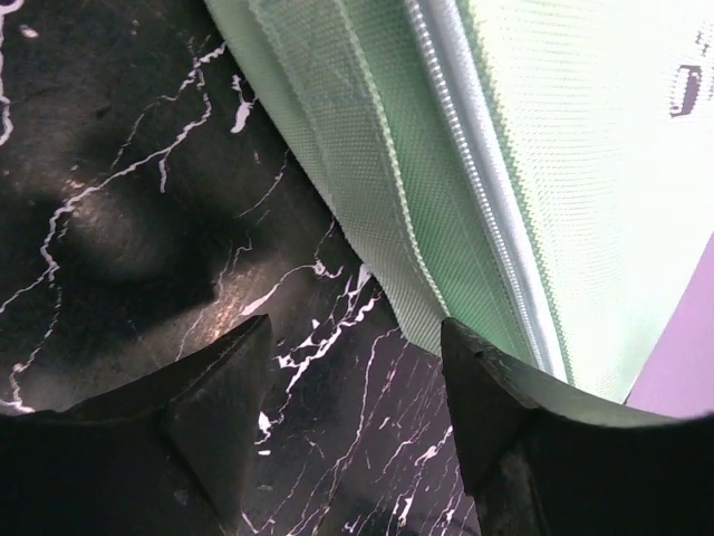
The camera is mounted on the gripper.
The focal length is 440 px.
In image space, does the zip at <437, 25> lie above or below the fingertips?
The zip at <437, 25> appears above the fingertips in the shot.
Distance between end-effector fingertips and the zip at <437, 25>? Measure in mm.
Around 96 mm to the zip at <437, 25>.
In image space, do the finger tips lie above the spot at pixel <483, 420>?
Yes.
